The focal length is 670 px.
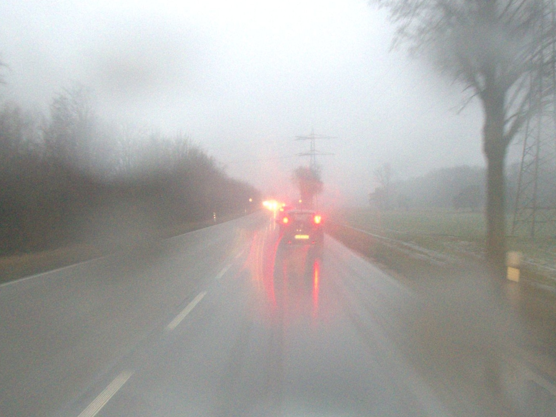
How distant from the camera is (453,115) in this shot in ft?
61.4

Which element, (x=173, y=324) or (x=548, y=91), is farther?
(x=548, y=91)

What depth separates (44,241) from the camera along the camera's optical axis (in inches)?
1120

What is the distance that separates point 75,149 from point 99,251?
51.9 feet

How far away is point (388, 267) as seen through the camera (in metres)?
18.3

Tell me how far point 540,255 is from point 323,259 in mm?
14129

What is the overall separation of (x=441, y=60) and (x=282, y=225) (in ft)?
28.6

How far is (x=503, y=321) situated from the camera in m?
9.48

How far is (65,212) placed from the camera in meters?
30.8

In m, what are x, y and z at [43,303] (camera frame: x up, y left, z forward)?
(-1.39, 3.58, 10.44)

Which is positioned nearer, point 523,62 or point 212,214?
point 523,62

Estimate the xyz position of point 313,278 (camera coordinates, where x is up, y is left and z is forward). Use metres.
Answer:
(-2.36, -1.26, 23.62)

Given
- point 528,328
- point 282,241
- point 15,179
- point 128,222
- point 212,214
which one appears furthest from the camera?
point 212,214

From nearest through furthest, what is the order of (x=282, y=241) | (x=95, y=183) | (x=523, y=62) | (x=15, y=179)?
(x=523, y=62), (x=282, y=241), (x=15, y=179), (x=95, y=183)

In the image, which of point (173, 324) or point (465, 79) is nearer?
point (173, 324)

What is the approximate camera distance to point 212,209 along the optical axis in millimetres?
60117

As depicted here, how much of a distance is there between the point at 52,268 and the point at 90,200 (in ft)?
68.3

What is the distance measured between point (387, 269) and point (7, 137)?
1966 cm

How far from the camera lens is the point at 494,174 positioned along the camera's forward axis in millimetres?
17051

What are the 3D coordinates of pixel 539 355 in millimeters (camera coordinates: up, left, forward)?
(-1548, -2881, 7351)

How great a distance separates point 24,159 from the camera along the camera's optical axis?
30.7m

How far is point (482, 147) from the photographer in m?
17.2

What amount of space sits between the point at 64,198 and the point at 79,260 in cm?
1494
